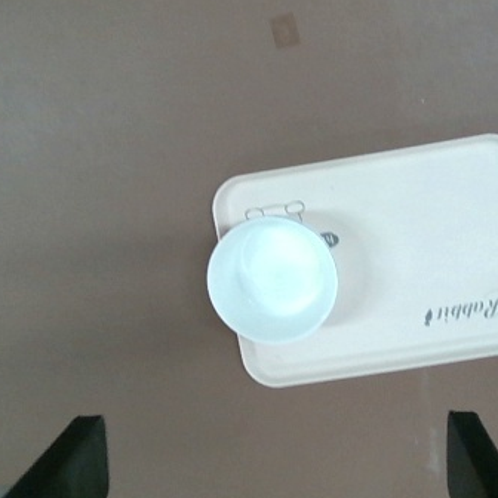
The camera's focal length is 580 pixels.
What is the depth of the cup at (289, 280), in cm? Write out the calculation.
Real size ≈ 12.1 cm
Endpoints: (208, 280), (337, 280)
Size in pixels = 337 - 208 = 129 px
Depth = focal length * real size / size in pixels = 580 * 12.1 / 129 = 54.4 cm
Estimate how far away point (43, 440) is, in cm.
62.2
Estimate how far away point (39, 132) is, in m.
0.570
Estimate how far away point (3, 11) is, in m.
0.554
